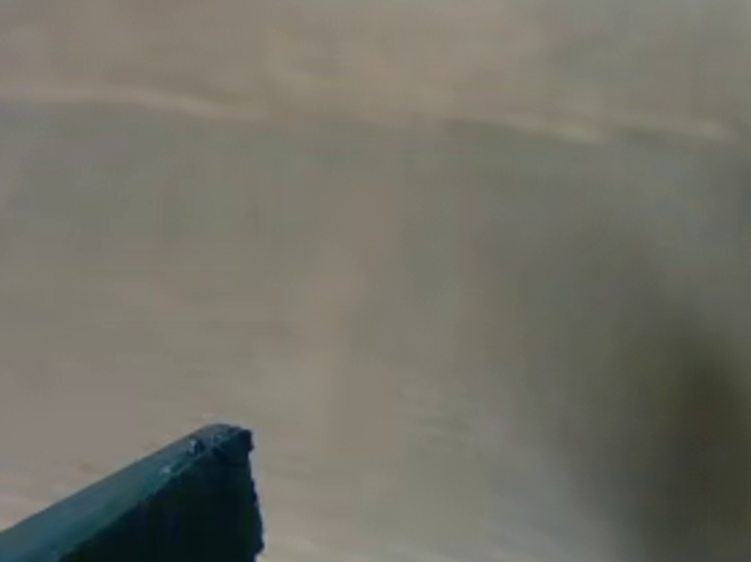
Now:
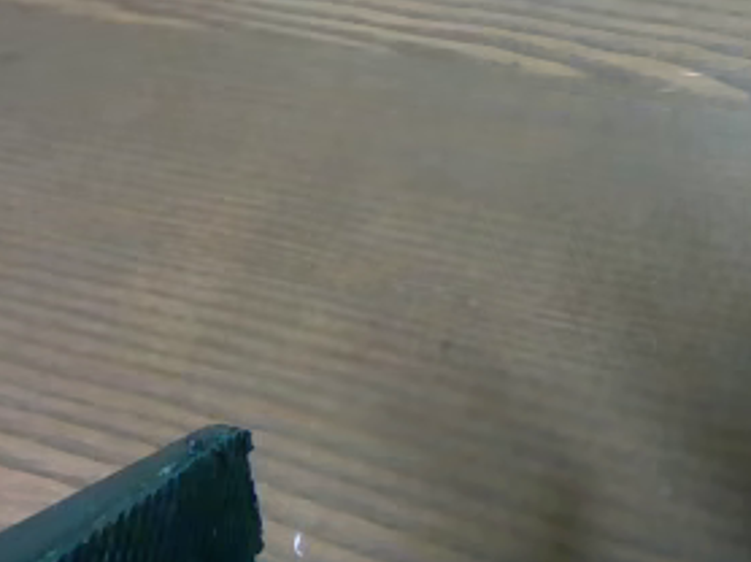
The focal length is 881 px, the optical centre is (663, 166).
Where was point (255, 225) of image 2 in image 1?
[354, 310]
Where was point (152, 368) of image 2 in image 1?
[295, 448]
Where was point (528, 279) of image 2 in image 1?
[587, 345]
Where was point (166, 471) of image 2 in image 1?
on the gripper
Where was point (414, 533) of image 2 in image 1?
out of view
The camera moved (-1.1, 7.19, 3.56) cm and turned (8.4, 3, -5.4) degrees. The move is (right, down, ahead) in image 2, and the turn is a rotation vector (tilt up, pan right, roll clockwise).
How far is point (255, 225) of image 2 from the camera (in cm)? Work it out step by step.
In image 1: (354, 310)
Lens distortion: small
Corrected for the turn = (354, 310) rotated by (-8.4, -3, 5.4) degrees = (270, 417)
Disparity in y = 417 − 225 = 192 px
Pixels from centre = 417 − 166 = 251 px
Depth = (focal length × move down − pixels from centre × move ahead) ÷ disparity = (881 × 7.19 − 251 × 3.56) ÷ 192 = (6334.39 − 893.56) ÷ 192 = 5440.83 ÷ 192 = 28.3 cm
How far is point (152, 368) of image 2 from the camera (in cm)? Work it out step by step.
In image 1: (295, 448)
Lens distortion: small
Corrected for the turn = (295, 448) rotated by (-8.4, -3, 5.4) degrees = (182, 565)
Disparity in y = 565 − 368 = 197 px
Pixels from centre = 565 − 166 = 399 px
Depth = (focal length × move down − pixels from centre × move ahead) ÷ disparity = (881 × 7.19 − 399 × 3.56) ÷ 197 = (6334.39 − 1420.44) ÷ 197 = 4913.95 ÷ 197 = 24.9 cm
